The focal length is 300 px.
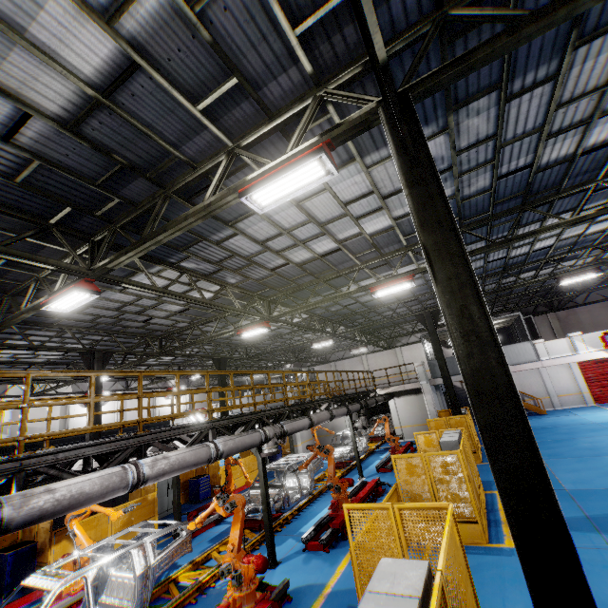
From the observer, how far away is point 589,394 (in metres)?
25.0

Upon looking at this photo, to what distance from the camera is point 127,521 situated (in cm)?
1247

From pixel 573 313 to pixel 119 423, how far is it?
112 ft

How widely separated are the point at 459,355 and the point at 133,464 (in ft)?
19.6

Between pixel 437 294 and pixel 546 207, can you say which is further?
pixel 546 207

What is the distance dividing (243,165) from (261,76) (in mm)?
1826

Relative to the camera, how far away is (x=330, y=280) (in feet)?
44.4

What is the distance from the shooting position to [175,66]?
4.43m

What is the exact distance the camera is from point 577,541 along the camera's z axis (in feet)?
24.0

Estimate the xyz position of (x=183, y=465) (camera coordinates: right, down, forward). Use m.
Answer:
(-2.56, 3.46, 6.49)

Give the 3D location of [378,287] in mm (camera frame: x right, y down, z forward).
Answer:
(2850, -635, 11617)

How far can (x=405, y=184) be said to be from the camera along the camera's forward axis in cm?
389

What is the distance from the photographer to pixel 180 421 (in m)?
30.7

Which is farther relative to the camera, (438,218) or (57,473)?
(57,473)

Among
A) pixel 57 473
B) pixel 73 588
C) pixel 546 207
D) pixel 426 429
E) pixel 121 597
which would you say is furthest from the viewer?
pixel 426 429

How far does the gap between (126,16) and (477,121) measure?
638 cm

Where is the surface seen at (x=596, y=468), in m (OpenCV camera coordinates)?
(11.15, 6.29, 11.60)

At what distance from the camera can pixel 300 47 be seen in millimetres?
4410

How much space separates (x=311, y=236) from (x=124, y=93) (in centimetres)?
594

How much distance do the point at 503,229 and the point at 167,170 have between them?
11.8m

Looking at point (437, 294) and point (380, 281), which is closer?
point (437, 294)

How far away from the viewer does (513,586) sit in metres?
6.23

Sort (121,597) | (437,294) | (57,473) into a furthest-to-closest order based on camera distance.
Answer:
(121,597) → (57,473) → (437,294)
